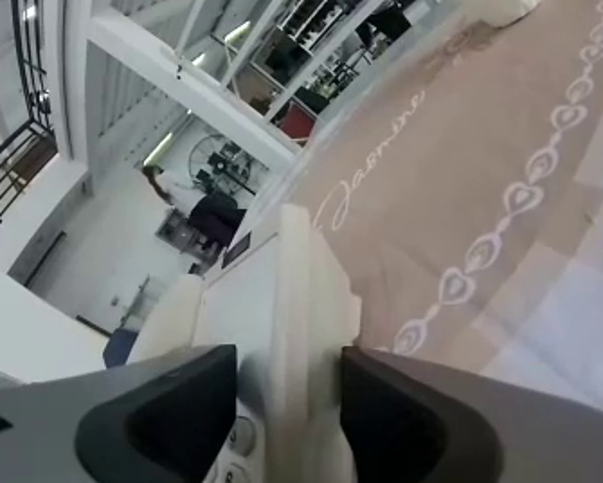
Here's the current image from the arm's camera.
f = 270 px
### Say the depth of the spot at (x=432, y=312). A rough figure will do. Say it as you would aloud.
five inches

### i need the depth for the spot at (x=371, y=148)
A rough figure will do. Say it as you would aloud.
ten inches

### When you look at this picture and think about how far things are from the camera, which would you say is nearer, the spot at (x=157, y=224) or the spot at (x=99, y=83)?
the spot at (x=99, y=83)

